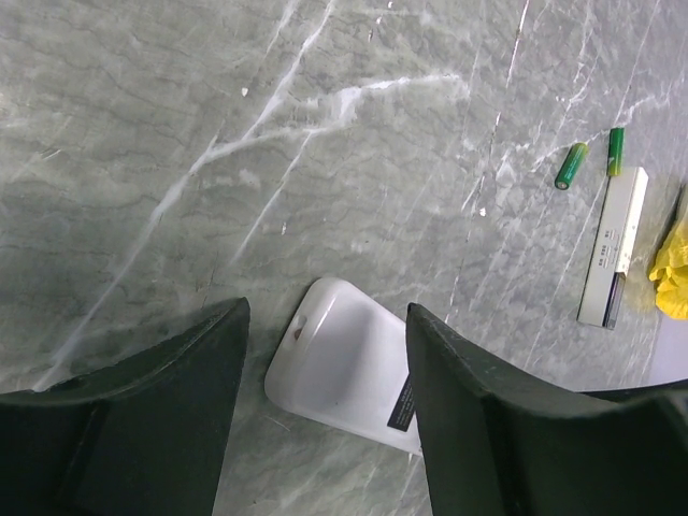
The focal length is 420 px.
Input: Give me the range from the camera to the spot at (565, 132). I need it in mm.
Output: Looks like 318 mm.
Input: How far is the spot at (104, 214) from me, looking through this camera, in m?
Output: 0.119 m from the camera.
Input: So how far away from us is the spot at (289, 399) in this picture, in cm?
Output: I'd say 15.5 cm.
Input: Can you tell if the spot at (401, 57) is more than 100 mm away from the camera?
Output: Yes
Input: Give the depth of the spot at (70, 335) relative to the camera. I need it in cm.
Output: Depth: 11.8 cm.
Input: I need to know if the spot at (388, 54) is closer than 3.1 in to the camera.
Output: No
